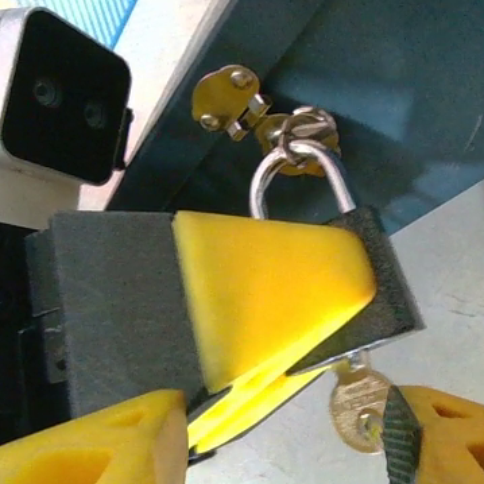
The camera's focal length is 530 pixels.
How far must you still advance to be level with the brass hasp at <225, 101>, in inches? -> 2.2 in
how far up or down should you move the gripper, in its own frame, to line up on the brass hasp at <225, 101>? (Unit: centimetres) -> up by 4.2 cm
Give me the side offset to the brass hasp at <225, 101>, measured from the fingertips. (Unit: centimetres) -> left by 1.4 cm
